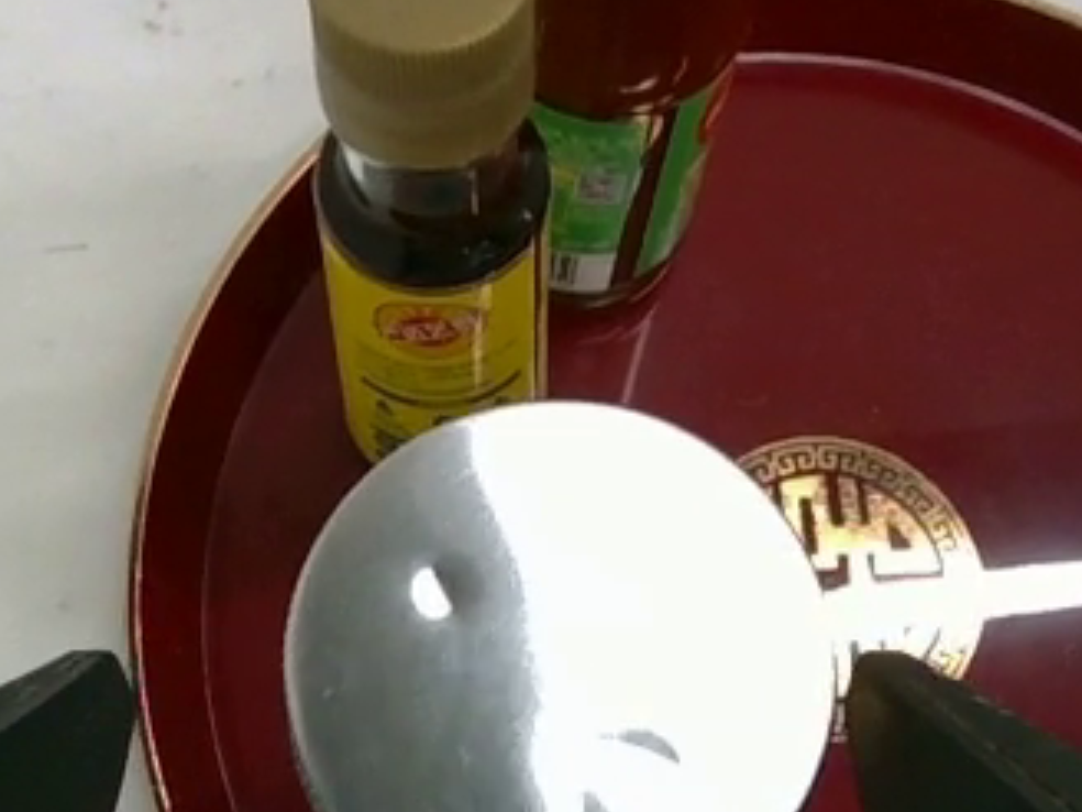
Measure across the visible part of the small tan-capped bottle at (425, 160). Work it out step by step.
Physical span ≈ 3.5 cm
Edge pixels: (316, 167), (547, 153)
Span in pixels = √((547 − 316)² + (167 − 153)²) = 231 px
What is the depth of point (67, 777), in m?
0.13
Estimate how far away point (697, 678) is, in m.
0.13
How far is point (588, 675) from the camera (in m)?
0.13
